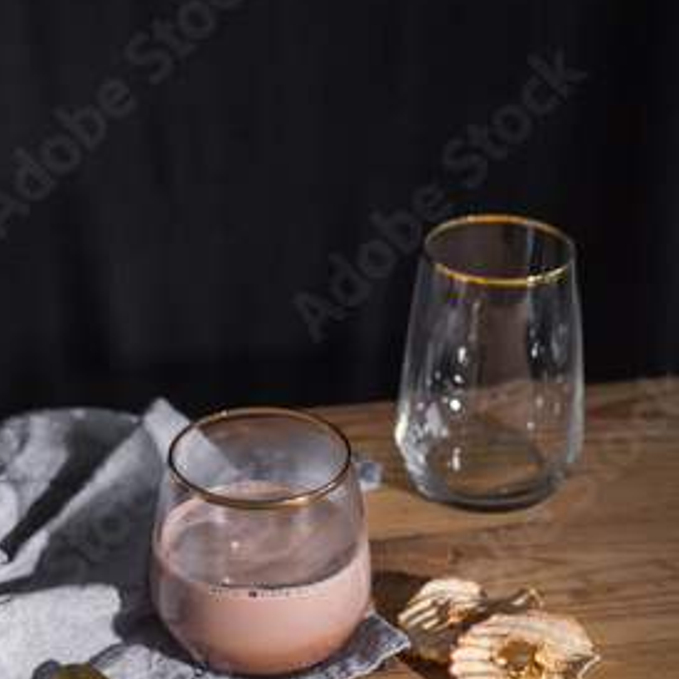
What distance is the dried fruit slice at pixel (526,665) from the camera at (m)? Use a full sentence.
The range from the camera to the dried fruit slice at pixel (526,665) is 0.922 m.

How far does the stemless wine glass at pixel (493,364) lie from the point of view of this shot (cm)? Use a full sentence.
In this image, the depth of the stemless wine glass at pixel (493,364) is roughly 104.2 cm.

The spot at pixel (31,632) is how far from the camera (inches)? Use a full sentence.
From the lens, the spot at pixel (31,632) is about 36.5 in away.

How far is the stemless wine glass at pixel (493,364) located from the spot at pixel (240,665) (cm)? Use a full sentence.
The distance from the stemless wine glass at pixel (493,364) to the spot at pixel (240,665) is 21.9 cm.

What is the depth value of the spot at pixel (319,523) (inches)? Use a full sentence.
The estimated depth of the spot at pixel (319,523) from the camera is 35.3 in.

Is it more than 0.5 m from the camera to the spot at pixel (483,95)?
yes

